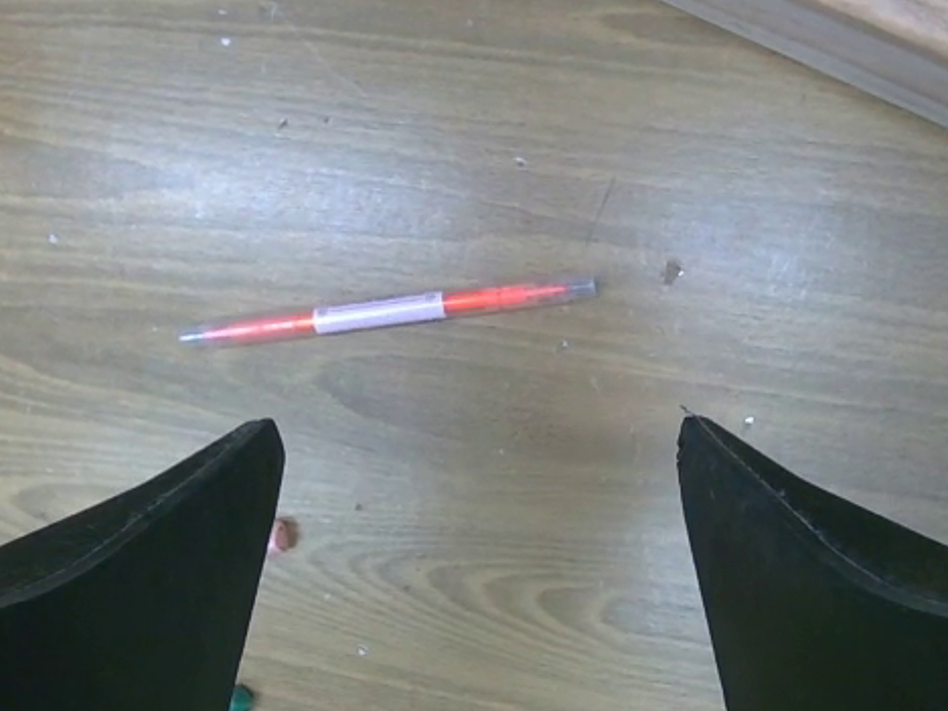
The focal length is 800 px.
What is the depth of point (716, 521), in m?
0.122
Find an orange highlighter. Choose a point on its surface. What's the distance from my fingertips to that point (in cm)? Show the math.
Where the fingertips would meet: at (475, 438), depth: about 14.9 cm
Orange highlighter: at (436, 306), depth: about 29.2 cm
Forward = object depth - fingertip depth = 29.2 - 14.9 = 14.3 cm
Right of the fingertips: about -2.0 cm
Down from the fingertips: about -2.9 cm
Distance = sqrt(forward^2 + right^2 + down^2) = sqrt(14.3^2 + (-2.0)^2 + (-2.9)^2) = 14.7 cm
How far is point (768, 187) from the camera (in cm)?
27.6
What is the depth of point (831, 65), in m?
0.263
